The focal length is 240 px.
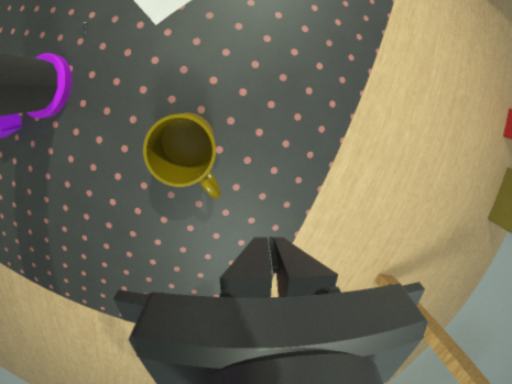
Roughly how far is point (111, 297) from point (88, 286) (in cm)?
4.8

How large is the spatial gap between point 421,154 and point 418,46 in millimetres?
655

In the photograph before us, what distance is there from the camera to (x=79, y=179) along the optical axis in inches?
10.50

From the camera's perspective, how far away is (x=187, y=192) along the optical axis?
0.306 metres

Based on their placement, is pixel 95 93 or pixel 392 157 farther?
pixel 392 157

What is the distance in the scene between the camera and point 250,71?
26.7cm

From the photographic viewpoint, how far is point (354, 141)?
1050mm

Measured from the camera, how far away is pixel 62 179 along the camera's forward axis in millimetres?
260

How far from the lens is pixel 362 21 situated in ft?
0.863

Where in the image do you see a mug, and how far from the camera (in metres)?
(182, 152), 0.282 metres

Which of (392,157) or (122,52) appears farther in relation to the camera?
(392,157)

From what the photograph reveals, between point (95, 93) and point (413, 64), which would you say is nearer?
point (95, 93)

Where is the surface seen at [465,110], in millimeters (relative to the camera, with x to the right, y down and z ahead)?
(1506, -578, 1141)

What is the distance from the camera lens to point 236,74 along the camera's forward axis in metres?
0.265

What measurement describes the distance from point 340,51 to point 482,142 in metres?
2.065

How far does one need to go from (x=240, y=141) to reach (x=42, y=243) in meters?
0.384

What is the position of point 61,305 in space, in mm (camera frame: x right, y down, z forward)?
(-1298, 765, 1057)

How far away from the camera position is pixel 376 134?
1063 millimetres
